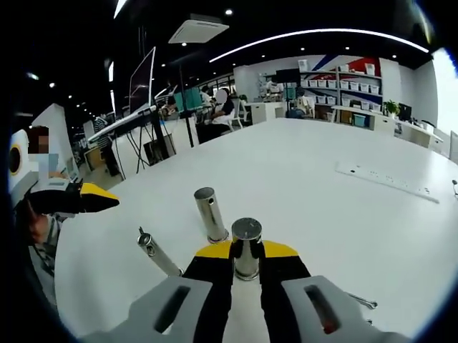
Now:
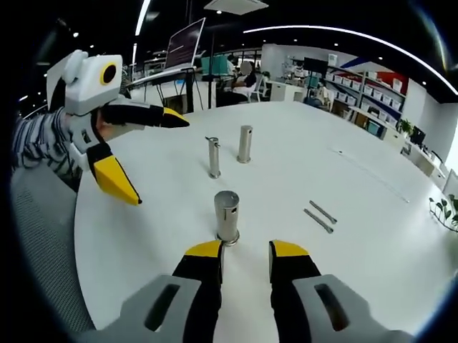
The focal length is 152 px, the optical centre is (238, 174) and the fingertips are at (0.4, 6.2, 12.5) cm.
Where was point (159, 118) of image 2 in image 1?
[80, 201]
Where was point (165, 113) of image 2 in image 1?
[83, 194]
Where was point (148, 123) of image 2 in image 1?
[73, 210]
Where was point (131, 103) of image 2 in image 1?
[50, 185]
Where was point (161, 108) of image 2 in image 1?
[78, 187]
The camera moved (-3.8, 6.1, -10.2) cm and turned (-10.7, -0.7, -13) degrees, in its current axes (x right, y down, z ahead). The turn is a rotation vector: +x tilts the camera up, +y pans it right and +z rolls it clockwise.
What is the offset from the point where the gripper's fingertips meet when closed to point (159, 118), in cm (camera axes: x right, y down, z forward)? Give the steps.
Match in image 1: (80, 201)
Lens distortion: too large to triangulate
Depth by eye ≈ 18.2 cm
Right of the camera ≈ -11.1 cm
Down from the camera ≈ -7.9 cm
From the fingertips = (right, down, depth) - fingertips = (-11.1, -7.9, 18.2) - (0.4, 6.2, 12.5) = (-11.5, -14.1, 5.7) cm
Between the fingers? no
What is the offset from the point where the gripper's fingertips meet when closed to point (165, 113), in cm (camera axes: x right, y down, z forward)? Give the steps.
Match in image 1: (83, 194)
Lens distortion: too large to triangulate
Depth by eye ≈ 18.5 cm
Right of the camera ≈ -10.3 cm
Down from the camera ≈ -8.6 cm
From the fingertips = (right, down, depth) - fingertips = (-10.3, -8.6, 18.5) - (0.4, 6.2, 12.5) = (-10.7, -14.8, 6.0) cm
Between the fingers? no
